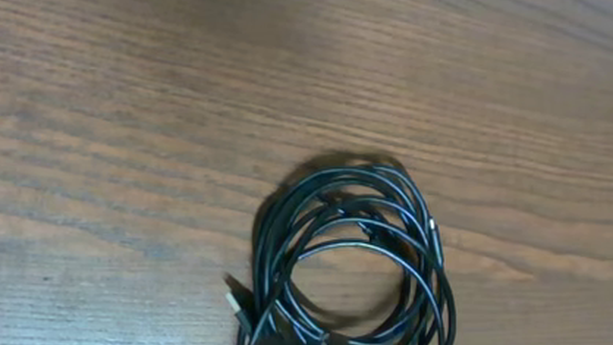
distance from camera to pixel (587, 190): 0.389 m
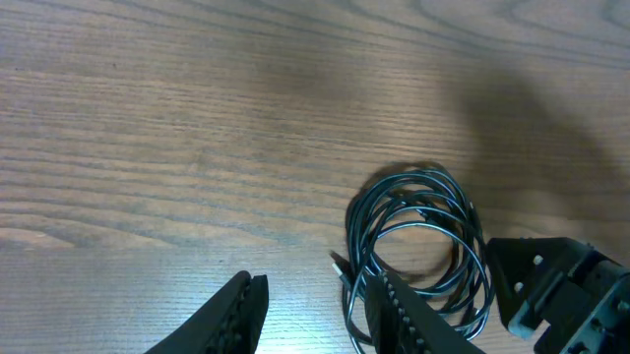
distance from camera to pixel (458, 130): 0.323 m
